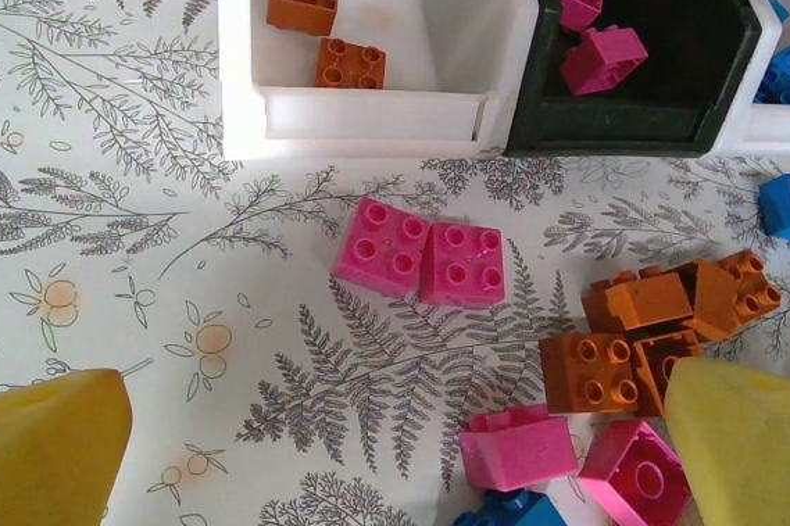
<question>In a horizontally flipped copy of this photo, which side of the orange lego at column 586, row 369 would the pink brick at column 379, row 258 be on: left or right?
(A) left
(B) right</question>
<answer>B</answer>
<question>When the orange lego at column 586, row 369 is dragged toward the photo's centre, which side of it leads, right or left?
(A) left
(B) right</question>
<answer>A</answer>
